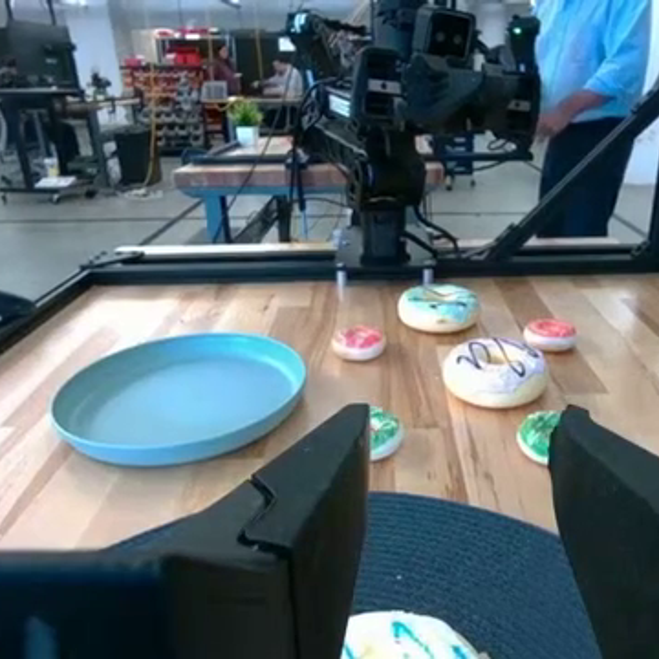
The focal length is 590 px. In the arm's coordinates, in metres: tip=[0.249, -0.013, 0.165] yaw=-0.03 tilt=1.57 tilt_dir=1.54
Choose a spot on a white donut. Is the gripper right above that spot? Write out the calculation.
White donut: at (495, 368)
Going straight down, the gripper lands: below the picture
Gap right in the picture ≈ 0.049 m
Gap up in the picture ≈ 0.331 m
Picture right, in the arm's axes = (cos(yaw), sin(yaw)) = (cos(-0.03), sin(-0.03)) = (1.000, -0.030)
Picture up, in the arm's axes = (-sin(yaw), cos(yaw)) = (0.030, 1.000)
Move = gap right · picture right + gap up · picture up = 0.049 · (1.000, -0.030) + 0.331 · (0.030, 1.000) = (0.059, 0.330) m
Target = tip + move = (0.249, -0.013) + (0.059, 0.330) = (0.308, 0.317) m
Distance to move = √(0.059² + 0.330²) = 0.335 m
Lined up (within 0.02 m)? 0.335 ≥ 0.02, so no
